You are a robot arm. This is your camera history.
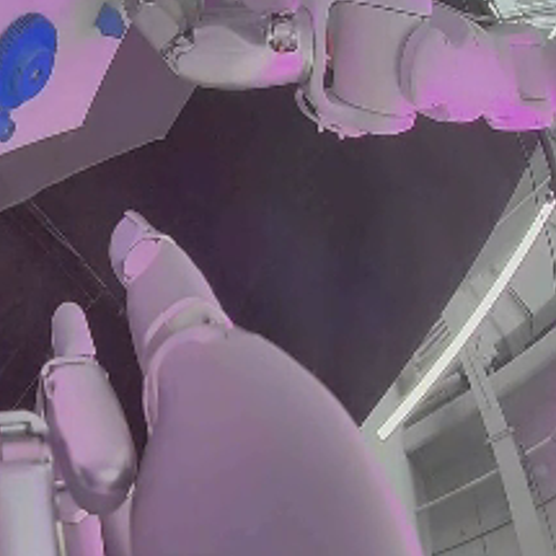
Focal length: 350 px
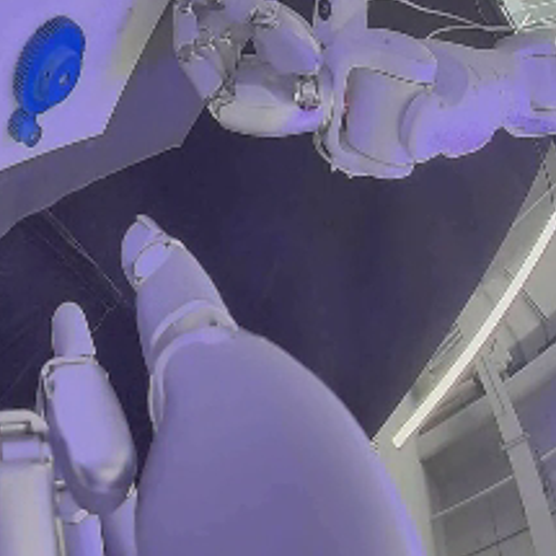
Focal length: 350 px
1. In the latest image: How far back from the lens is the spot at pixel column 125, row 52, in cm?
It's roughly 30.8cm from the lens.
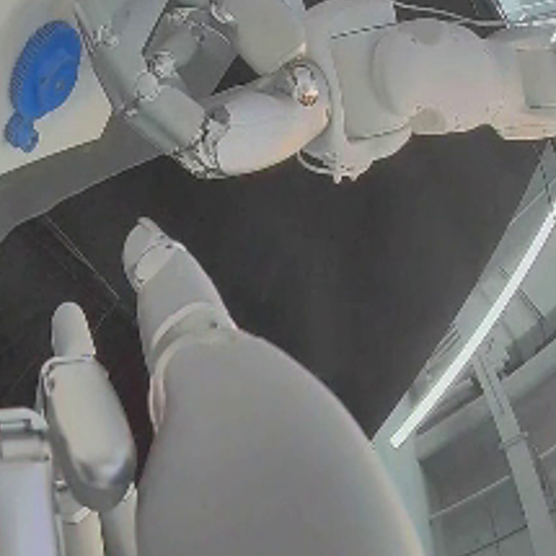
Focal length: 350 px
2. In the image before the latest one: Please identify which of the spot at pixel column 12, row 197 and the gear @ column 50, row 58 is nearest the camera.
the gear @ column 50, row 58
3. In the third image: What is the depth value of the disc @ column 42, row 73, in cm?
It's about 18.4cm away.
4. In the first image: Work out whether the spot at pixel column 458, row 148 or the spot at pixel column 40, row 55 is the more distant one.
The spot at pixel column 458, row 148 is deeper.
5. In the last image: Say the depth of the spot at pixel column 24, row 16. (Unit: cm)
Approximately 15.5cm.
